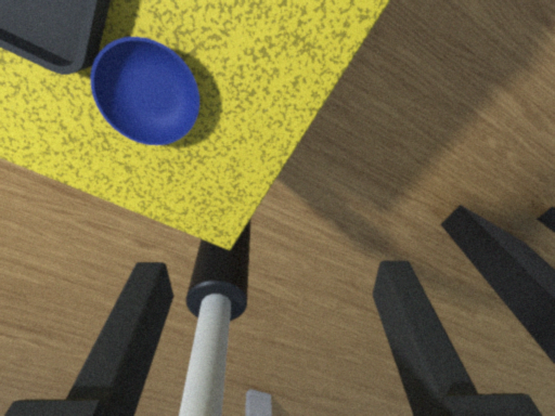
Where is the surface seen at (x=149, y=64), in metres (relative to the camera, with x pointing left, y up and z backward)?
(0.125, 0.139, -0.312)

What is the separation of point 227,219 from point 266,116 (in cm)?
14.3

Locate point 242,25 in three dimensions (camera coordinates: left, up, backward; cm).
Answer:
(3.3, 17.1, -30.1)

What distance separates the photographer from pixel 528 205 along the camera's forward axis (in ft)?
4.346

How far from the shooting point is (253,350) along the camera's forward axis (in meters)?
1.766

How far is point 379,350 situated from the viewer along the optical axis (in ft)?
5.960

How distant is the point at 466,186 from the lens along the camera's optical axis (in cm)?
126.4

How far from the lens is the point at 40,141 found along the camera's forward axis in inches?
13.85

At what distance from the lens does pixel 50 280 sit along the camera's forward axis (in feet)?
4.686

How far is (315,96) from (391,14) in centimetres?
80.4

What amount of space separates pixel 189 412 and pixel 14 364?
6.744ft

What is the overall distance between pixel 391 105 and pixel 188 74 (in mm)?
934

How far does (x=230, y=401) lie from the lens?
2.037 meters

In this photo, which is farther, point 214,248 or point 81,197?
point 81,197

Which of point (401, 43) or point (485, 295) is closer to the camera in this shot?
point (401, 43)

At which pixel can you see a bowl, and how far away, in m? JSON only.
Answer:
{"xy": [144, 91], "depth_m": 0.325}

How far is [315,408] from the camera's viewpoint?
2.134 meters

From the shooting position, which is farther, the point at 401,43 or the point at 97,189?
the point at 401,43
